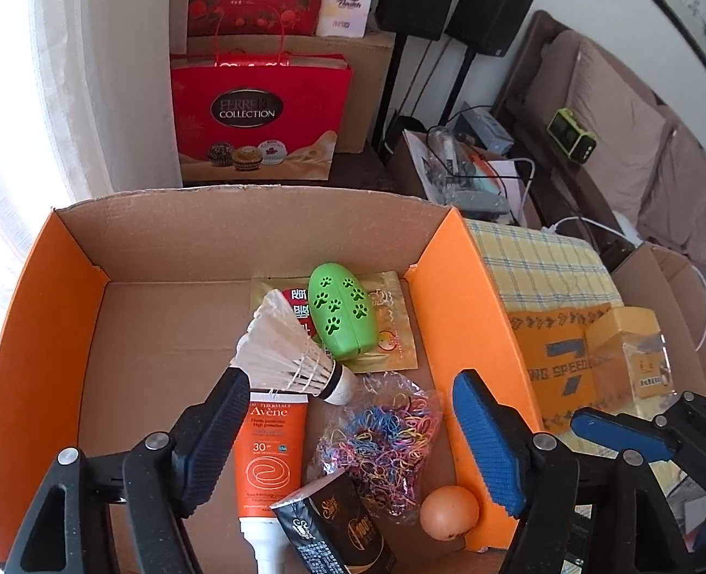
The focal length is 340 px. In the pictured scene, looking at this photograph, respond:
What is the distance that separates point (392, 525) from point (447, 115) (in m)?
1.033

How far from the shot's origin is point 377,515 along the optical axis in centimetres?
17.7

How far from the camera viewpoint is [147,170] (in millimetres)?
367

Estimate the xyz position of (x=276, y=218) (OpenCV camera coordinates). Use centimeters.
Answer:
(-5.2, -4.7, 22.1)

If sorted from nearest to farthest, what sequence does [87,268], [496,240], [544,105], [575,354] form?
[87,268] < [575,354] < [496,240] < [544,105]

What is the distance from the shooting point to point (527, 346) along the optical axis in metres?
0.276

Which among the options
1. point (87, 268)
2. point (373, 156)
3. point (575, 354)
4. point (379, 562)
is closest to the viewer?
point (379, 562)

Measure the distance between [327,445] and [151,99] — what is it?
1.336ft

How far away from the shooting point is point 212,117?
1.506ft

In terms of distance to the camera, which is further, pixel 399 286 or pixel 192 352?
pixel 399 286

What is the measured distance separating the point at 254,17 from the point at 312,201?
0.439 m

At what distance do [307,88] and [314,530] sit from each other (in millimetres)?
543

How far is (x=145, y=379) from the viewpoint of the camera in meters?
0.203

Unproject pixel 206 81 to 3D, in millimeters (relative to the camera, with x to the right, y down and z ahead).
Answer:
(-221, -310, 404)

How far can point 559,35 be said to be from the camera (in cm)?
66.5

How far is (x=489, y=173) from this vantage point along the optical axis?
0.721m

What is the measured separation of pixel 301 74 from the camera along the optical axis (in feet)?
1.434

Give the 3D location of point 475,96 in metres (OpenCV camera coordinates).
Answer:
(0.408, -0.632, 0.933)

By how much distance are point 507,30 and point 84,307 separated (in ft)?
3.304

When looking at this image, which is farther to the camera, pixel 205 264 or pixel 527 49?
pixel 527 49

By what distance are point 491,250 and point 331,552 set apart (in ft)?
1.077

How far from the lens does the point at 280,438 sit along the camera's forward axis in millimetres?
186
